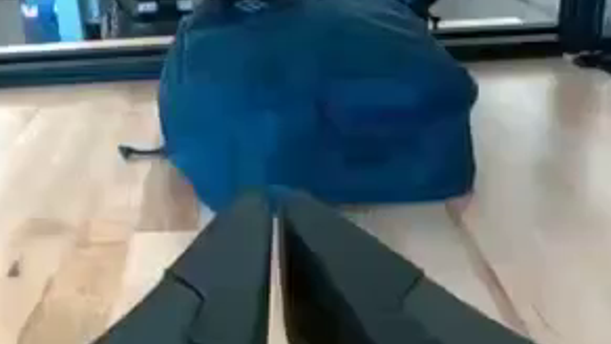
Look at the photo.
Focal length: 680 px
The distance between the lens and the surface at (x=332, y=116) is 18.1 in.
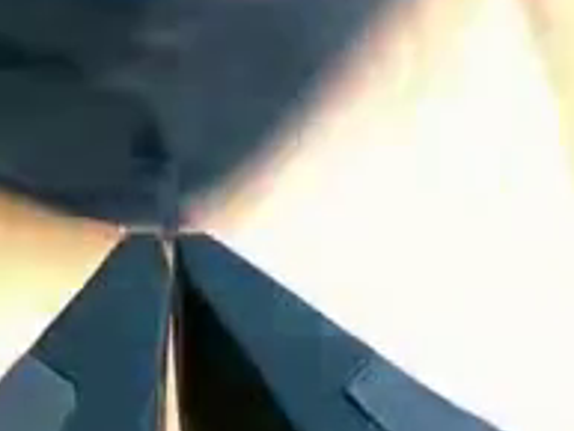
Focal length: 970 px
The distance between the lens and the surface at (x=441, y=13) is 8.6 in.
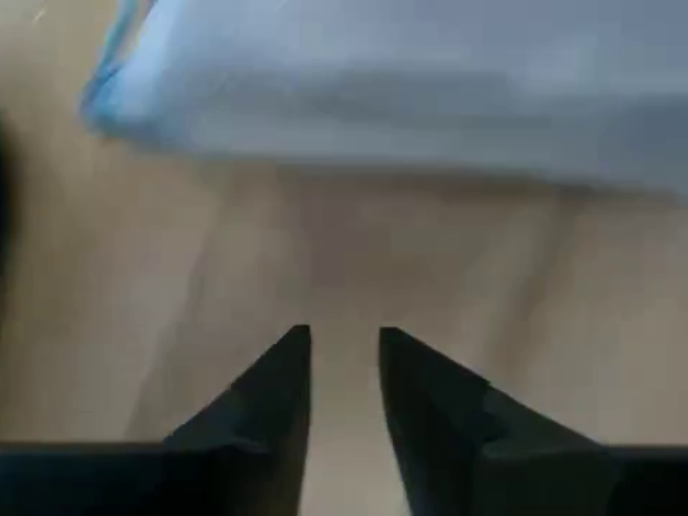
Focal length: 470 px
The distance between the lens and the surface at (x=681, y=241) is 5.3 in.
